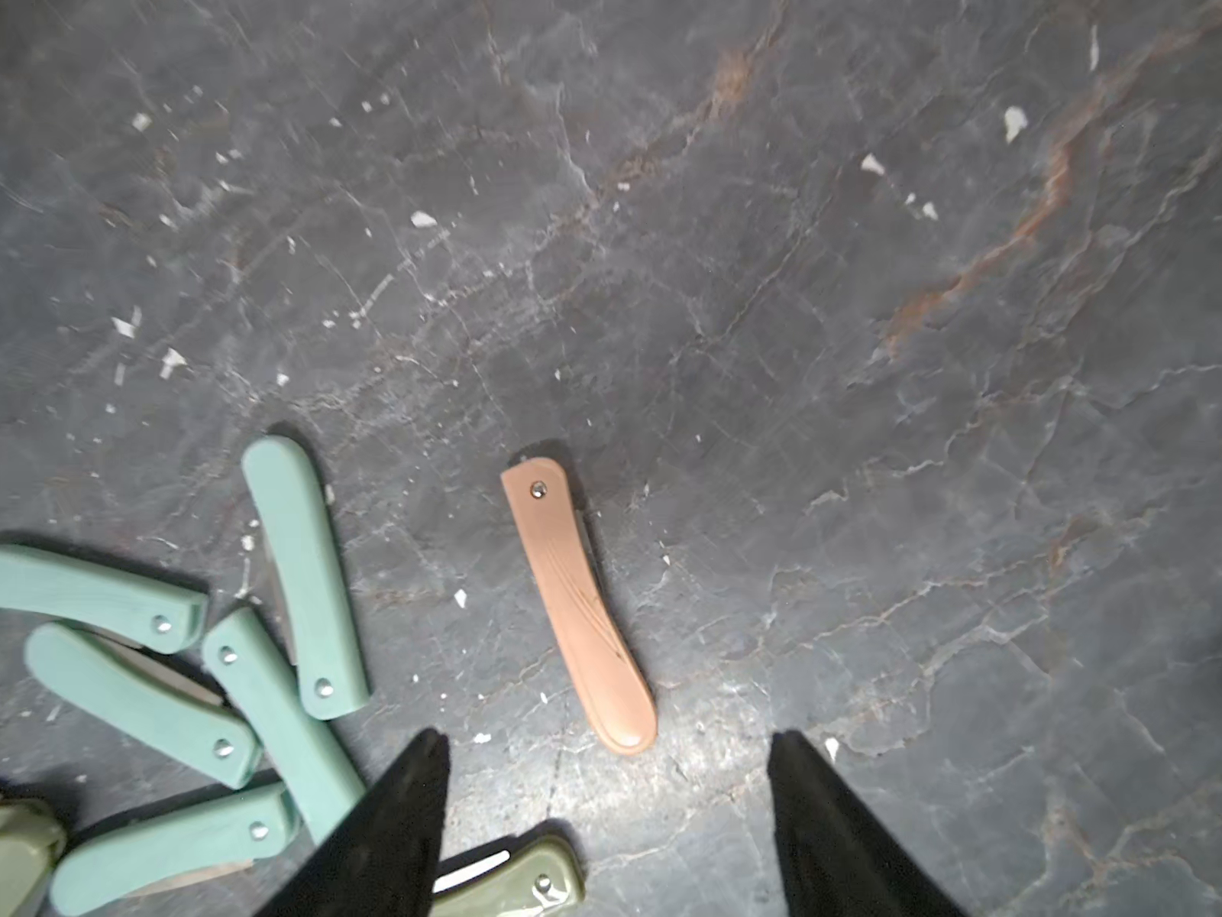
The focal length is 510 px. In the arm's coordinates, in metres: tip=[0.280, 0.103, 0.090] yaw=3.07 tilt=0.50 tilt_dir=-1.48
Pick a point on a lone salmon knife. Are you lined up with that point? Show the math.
Lone salmon knife: at (577, 603)
Going straight down, the gripper lands at: (641, 621)
Offset right in the picture ≈ -0.021 m
Offset up in the picture ≈ 0.008 m
Picture right, in the arm's axes = (cos(yaw), sin(yaw)) = (cos(3.07), sin(3.07)) = (-0.997, 0.072)
Picture up, in the arm's axes = (-sin(yaw), cos(yaw)) = (-0.072, -0.997)
Move = offset right × picture right + offset up × picture up = -0.021 × (-0.997, 0.072) + 0.008 × (-0.072, -0.997) = (0.020, -0.009) m
Target = tip + move = (0.280, 0.103) + (0.020, -0.009) = (0.300, 0.094) m
Distance to move = √(0.020² + (-0.009)²) = 0.022 m
Lined up (within 0.02 m)? 0.022 ≥ 0.02, so no
